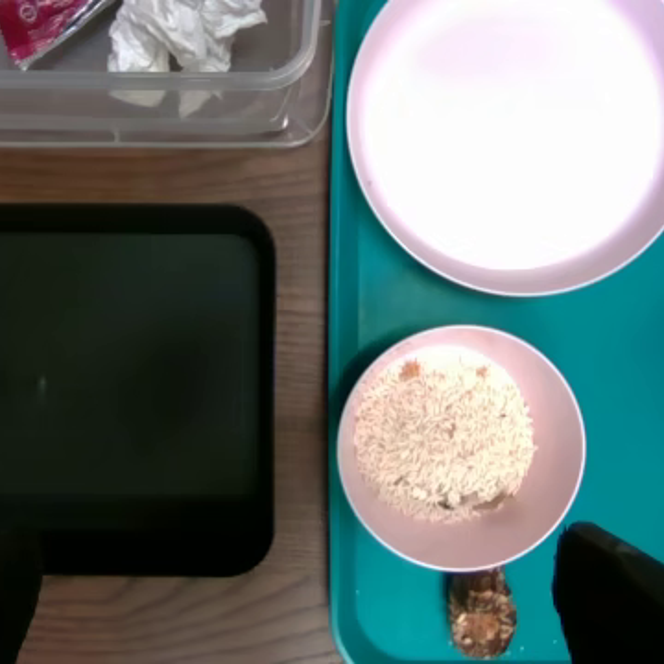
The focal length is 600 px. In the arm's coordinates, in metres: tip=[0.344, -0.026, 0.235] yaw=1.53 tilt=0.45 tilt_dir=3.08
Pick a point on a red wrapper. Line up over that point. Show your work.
Red wrapper: pixel (30, 30)
Going straight down, the gripper lands at: (293, 390)
Gap right in the image: about -0.132 m
Gap up in the image: about 0.180 m
Image right, in the arm's axes = (cos(yaw), sin(yaw)) = (cos(1.53), sin(1.53)) = (0.041, 0.999)
Image up, in the arm's axes = (-sin(yaw), cos(yaw)) = (-0.999, 0.041)
Move = gap right * image right + gap up * image up = -0.132 * (0.041, 0.999) + 0.180 * (-0.999, 0.041) = (-0.185, -0.124) m
New position = tip + move = (0.344, -0.026) + (-0.185, -0.124) = (0.159, -0.150) m
Distance to move = sqrt((-0.185)^2 + (-0.124)^2) = 0.223 m
Lined up already (within 0.02 m)? 0.223 >= 0.02, so no
